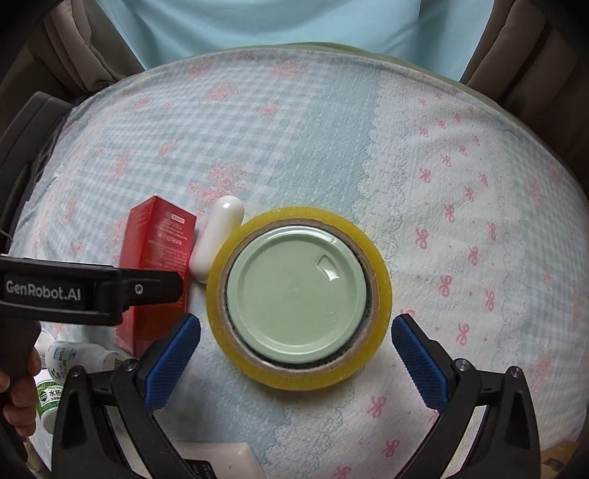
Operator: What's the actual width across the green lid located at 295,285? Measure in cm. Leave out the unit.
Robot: 6.9
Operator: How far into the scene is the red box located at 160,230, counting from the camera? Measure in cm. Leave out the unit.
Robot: 12.6
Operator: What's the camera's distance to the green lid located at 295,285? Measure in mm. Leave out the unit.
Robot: 109
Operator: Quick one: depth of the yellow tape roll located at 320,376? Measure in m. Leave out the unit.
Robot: 0.097
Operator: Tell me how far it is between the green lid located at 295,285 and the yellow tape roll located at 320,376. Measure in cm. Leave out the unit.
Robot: 4.7
